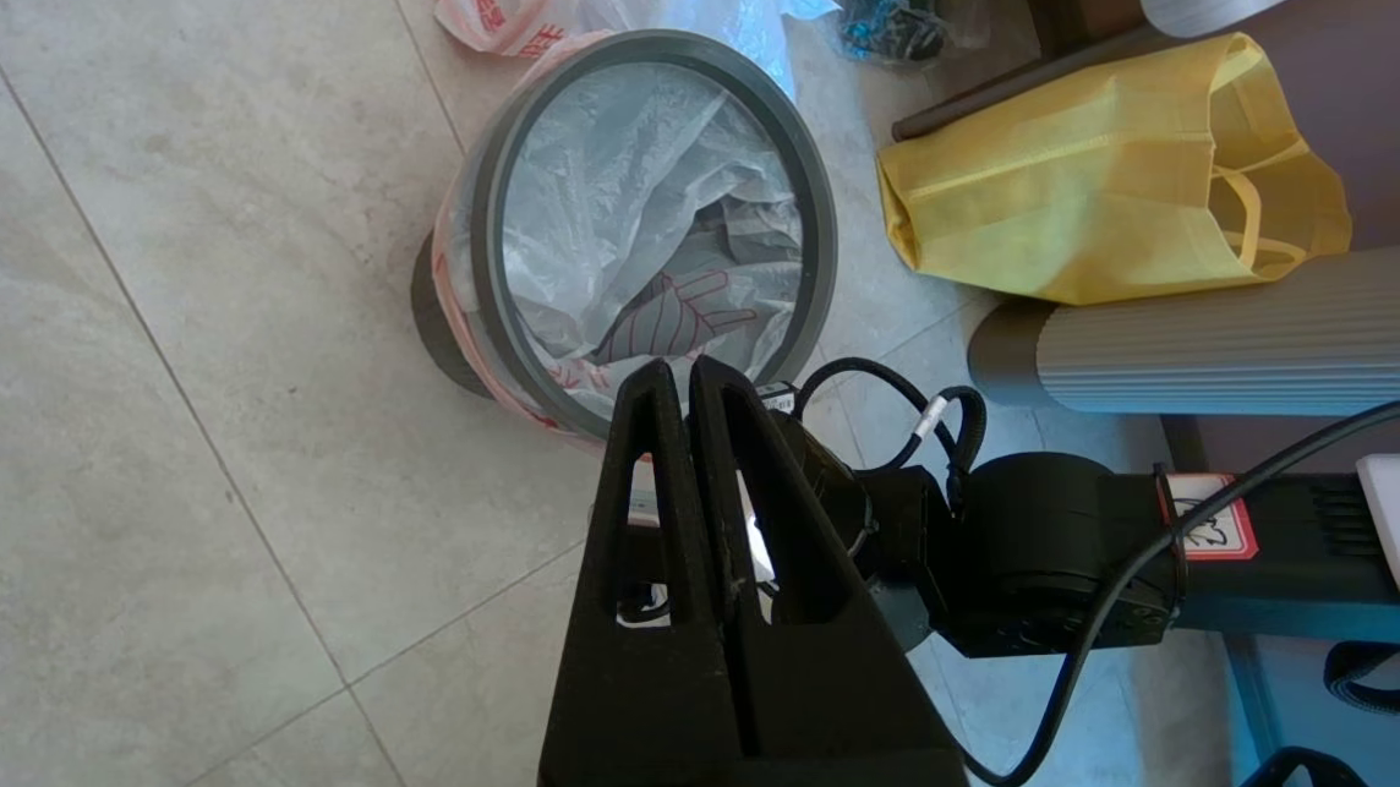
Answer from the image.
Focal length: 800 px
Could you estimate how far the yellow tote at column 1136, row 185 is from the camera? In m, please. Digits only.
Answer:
0.727
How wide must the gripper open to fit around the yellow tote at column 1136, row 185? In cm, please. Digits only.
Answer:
23.7
